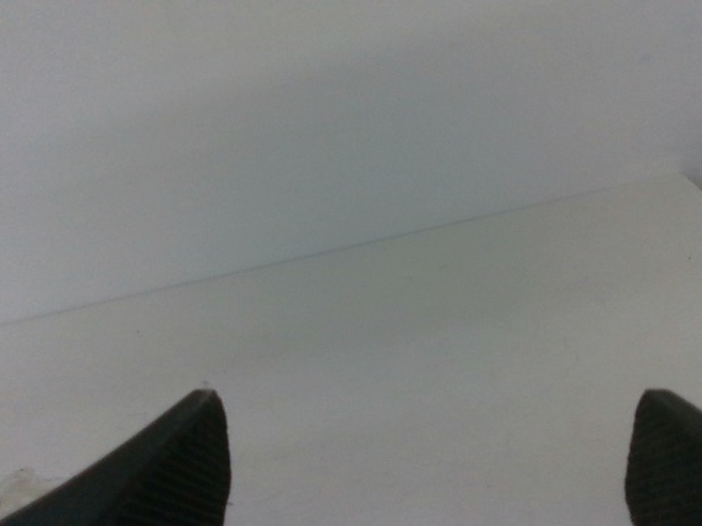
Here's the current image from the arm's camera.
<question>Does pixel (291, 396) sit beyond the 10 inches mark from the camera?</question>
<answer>Yes.</answer>
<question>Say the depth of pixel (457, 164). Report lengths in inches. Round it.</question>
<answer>24 inches.</answer>
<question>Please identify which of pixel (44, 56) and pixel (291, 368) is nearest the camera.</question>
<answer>Pixel (291, 368).</answer>
